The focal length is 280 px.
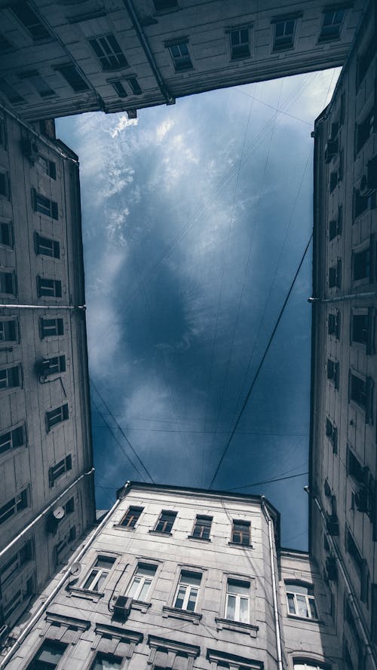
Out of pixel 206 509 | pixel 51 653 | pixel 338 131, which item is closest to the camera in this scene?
pixel 51 653

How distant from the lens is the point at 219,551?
18.2 meters

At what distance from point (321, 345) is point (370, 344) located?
26.5ft

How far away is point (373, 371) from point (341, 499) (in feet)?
29.1

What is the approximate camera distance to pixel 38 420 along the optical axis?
18.6 m

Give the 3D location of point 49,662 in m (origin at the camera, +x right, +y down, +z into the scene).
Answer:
(-6.54, 15.42, 13.08)

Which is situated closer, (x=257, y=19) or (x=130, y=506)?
(x=257, y=19)

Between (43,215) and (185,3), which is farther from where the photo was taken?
(43,215)

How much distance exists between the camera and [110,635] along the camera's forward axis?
1377 cm

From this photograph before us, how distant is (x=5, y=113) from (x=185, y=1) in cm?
1165

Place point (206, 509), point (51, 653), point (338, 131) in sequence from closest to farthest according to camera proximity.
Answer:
point (51, 653) → point (338, 131) → point (206, 509)

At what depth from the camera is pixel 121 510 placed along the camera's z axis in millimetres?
21844

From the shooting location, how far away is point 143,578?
17062 millimetres

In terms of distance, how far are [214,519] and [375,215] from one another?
71.0 feet

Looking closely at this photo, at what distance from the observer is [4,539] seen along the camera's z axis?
50.7 ft

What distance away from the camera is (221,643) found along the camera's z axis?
44.0ft

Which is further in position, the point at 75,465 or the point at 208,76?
the point at 75,465

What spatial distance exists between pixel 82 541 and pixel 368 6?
36949 millimetres

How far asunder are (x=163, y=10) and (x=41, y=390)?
2328cm

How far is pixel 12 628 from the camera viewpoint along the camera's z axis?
15.2 m

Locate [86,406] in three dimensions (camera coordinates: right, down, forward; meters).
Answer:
(-8.88, 6.22, 24.17)

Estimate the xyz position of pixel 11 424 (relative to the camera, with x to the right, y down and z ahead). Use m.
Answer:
(-10.41, 5.28, 16.38)

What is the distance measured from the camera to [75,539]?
22.0 m
